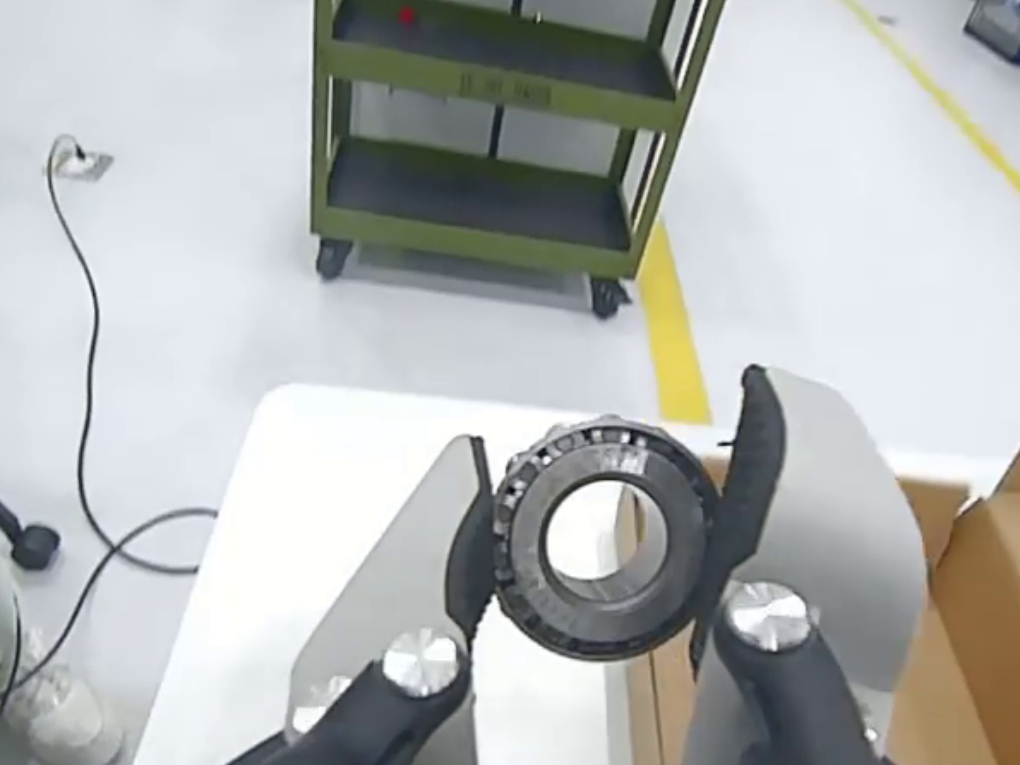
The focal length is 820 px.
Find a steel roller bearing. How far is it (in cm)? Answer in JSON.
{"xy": [635, 608], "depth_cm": 12.3}
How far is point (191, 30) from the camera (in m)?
2.32
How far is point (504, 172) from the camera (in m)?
1.75
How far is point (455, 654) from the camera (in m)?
0.09
